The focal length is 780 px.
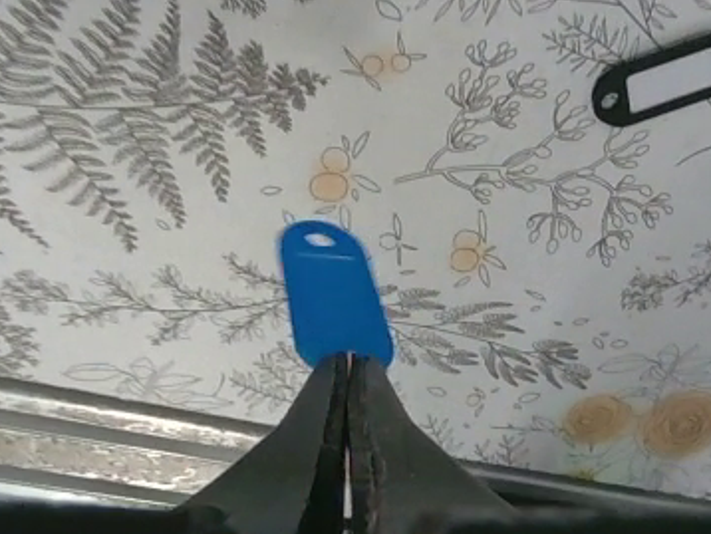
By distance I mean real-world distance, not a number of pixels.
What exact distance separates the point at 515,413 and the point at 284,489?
25.7cm

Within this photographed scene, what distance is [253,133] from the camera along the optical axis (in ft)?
0.82

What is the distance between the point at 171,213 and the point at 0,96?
0.06m

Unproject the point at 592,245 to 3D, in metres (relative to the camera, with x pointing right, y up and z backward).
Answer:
(0.087, 0.008, -0.285)

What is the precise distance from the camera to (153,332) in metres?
0.29

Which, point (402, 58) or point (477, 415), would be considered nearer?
point (402, 58)

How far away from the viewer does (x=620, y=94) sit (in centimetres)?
25.3

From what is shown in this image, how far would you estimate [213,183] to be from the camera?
0.26 m

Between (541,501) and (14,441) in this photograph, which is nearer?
(14,441)

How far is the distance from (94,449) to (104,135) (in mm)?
136

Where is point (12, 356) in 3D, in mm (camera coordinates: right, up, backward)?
(-127, -33, -286)

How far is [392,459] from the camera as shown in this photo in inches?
3.58

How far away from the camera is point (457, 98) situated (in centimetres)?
25.1

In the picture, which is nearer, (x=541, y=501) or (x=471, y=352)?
(x=471, y=352)

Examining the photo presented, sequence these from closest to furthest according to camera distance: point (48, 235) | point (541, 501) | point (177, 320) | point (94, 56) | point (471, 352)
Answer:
point (94, 56) → point (48, 235) → point (177, 320) → point (471, 352) → point (541, 501)

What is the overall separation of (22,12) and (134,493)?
0.20 m

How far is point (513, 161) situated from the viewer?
26.5cm

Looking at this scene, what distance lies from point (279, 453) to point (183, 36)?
17.2cm

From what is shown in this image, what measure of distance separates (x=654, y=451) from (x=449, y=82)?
0.20 metres

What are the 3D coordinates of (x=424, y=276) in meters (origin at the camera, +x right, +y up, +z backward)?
(0.025, -0.004, -0.285)

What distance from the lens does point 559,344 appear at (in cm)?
30.8

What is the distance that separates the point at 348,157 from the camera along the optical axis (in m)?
0.26

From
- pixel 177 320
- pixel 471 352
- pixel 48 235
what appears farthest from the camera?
pixel 471 352
